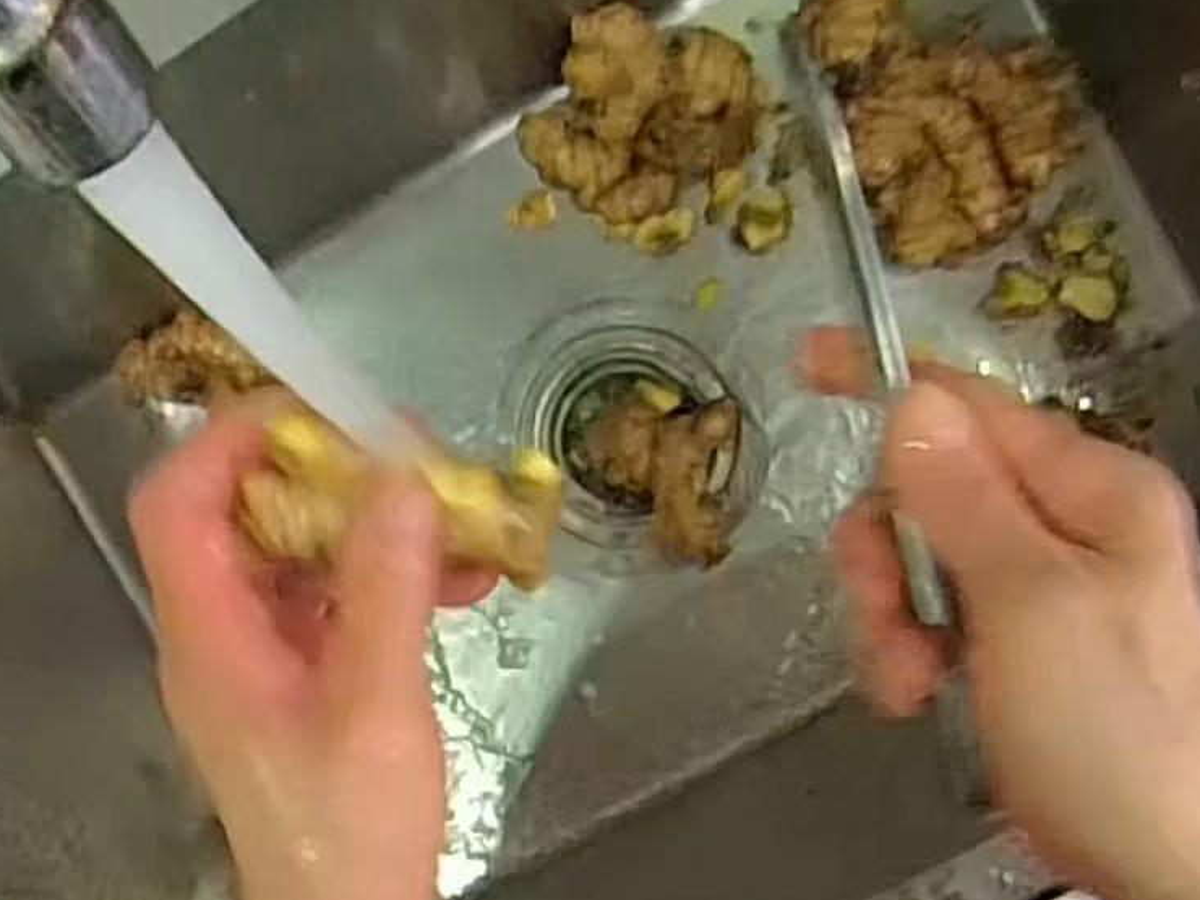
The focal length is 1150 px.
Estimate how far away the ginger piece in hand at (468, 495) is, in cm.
26.8
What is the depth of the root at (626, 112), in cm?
53.2
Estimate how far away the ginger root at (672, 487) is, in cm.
58.6
